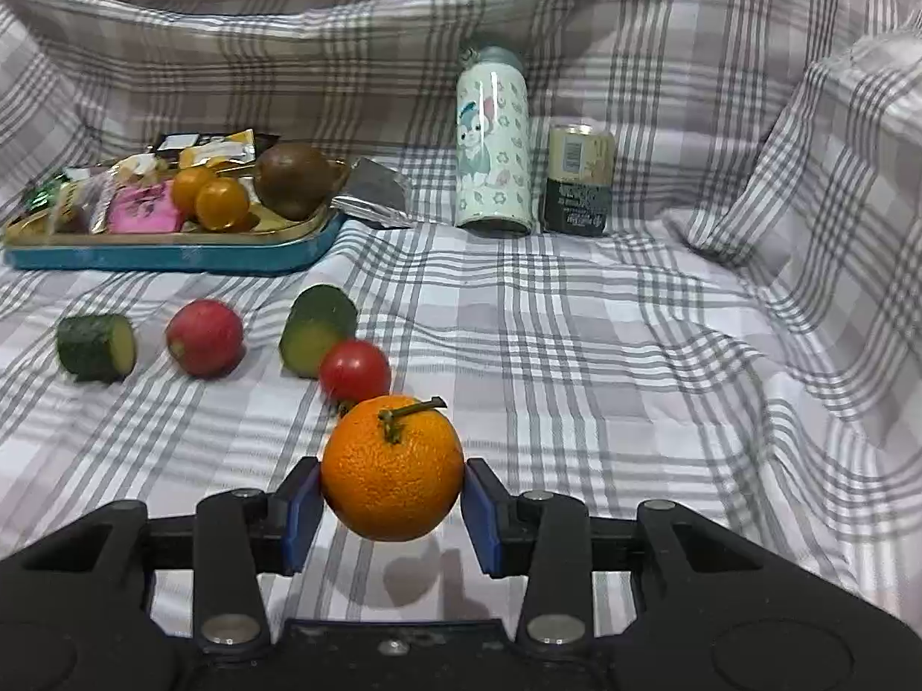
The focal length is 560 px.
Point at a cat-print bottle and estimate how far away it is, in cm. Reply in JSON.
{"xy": [492, 89], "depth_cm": 44.1}
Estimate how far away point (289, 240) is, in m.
0.37
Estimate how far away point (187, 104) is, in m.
0.53
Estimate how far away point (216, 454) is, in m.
0.24
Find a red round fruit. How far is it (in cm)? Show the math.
Pixel: (206, 331)
Edge pixels: (203, 299), (206, 376)
Apparent size = √((206 - 203)² + (376 - 299)²) = 77 px
Physical size ≈ 4.0 cm
Depth = focal length × physical size / apparent size = 560 × 4.0 / 77 = 29.1 cm
